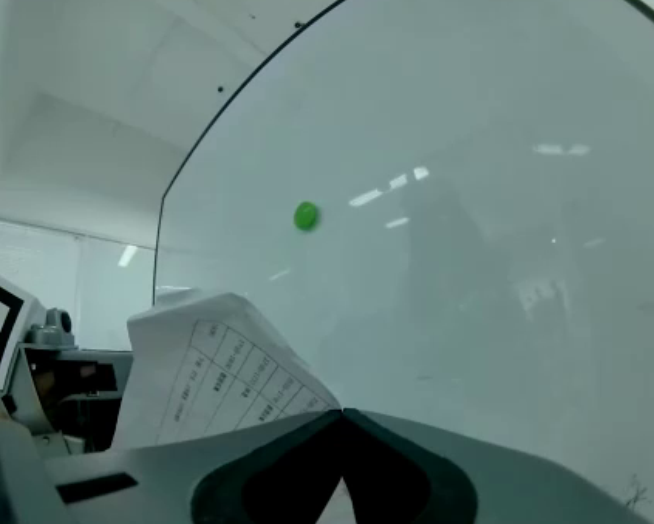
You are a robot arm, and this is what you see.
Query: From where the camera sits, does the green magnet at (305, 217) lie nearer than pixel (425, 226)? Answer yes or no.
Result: No
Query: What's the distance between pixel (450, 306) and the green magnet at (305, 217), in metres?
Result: ~0.166 metres
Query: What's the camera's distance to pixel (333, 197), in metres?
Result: ~0.232 metres
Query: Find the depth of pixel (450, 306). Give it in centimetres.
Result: ~14.2 centimetres
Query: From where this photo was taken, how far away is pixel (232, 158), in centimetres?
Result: ~42.4 centimetres
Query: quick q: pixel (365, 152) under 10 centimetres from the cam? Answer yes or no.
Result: No
